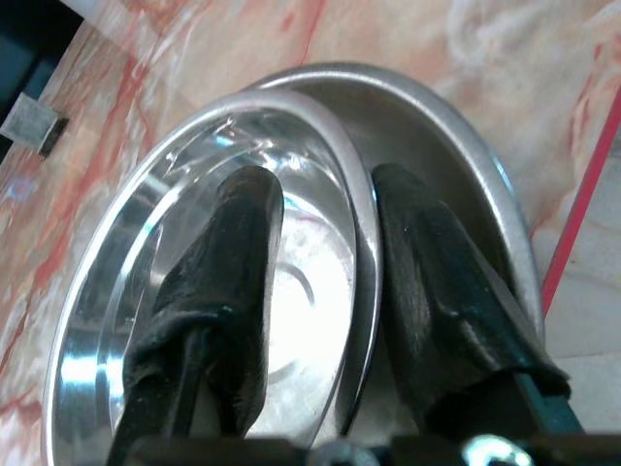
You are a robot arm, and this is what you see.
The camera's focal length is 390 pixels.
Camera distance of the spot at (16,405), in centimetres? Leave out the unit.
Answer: 29.5
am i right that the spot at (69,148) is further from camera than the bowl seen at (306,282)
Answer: yes
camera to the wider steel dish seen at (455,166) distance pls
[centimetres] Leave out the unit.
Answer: 10.7
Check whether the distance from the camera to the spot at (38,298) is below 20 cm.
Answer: no
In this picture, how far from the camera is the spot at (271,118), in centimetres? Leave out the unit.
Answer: 12.5
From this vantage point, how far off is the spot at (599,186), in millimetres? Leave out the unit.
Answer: 112
